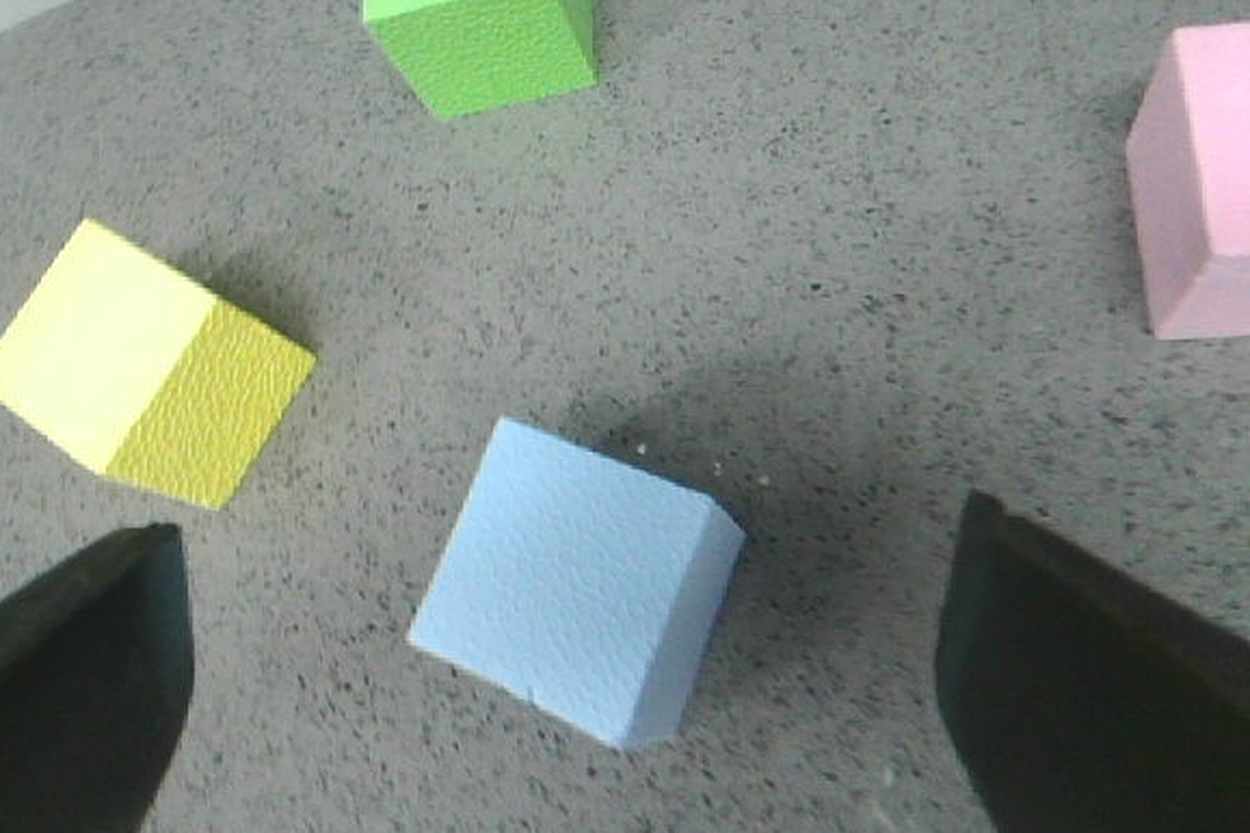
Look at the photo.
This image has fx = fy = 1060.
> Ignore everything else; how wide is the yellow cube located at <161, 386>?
The breadth of the yellow cube located at <161, 386> is about 6.0 centimetres.
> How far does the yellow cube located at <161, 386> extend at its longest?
In the real world, the longest dimension of the yellow cube located at <161, 386> is about 8.5 centimetres.
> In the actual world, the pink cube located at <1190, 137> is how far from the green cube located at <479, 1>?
The actual distance between the pink cube located at <1190, 137> and the green cube located at <479, 1> is close to 19.4 centimetres.
